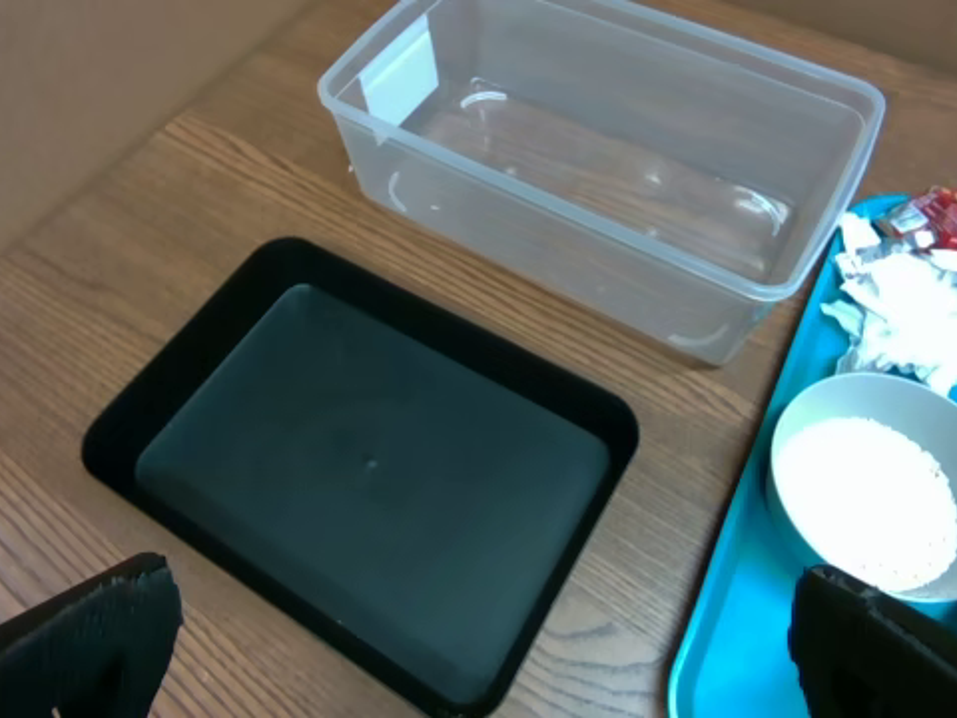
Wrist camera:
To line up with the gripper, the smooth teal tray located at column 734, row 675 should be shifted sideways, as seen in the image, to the left.
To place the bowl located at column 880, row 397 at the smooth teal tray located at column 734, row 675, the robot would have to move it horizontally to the left in the image.
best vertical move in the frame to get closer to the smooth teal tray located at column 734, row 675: down
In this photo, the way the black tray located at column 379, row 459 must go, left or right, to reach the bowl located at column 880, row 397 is right.
